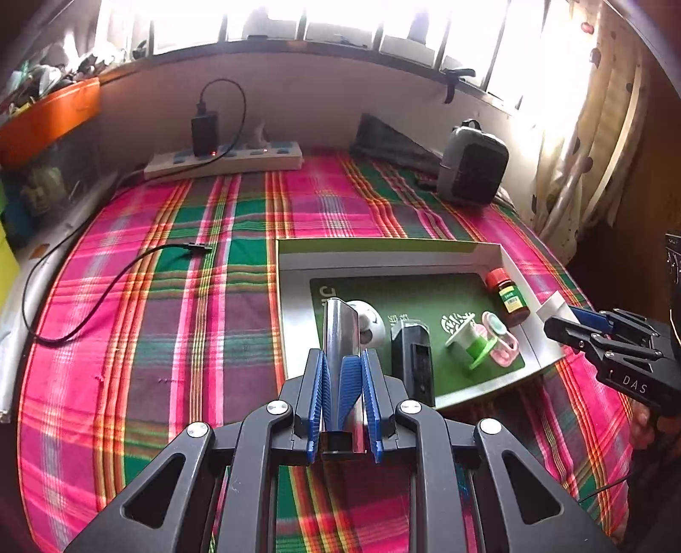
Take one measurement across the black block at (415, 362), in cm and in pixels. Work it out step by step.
Actual size ≈ 2.8 cm
Edge pixels: (391, 364), (432, 362)
Size in pixels = √((432 − 391)² + (364 − 362)²) = 41 px
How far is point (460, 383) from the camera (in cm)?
17.9
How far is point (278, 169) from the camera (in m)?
0.364
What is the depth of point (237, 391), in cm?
15.2
